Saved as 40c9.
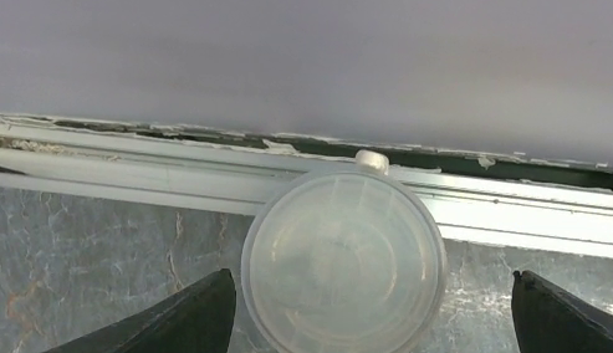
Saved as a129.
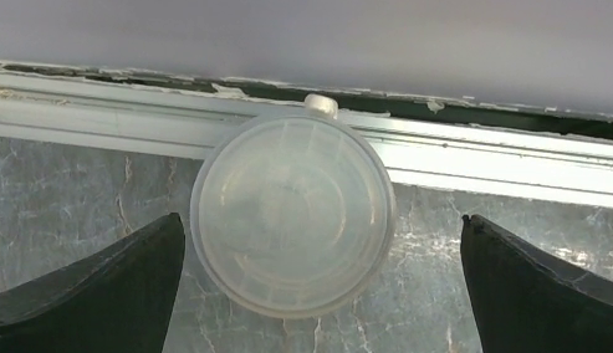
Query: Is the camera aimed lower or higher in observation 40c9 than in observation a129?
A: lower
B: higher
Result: B: higher
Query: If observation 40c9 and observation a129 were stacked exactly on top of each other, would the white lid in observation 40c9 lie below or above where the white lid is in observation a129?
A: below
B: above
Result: A: below
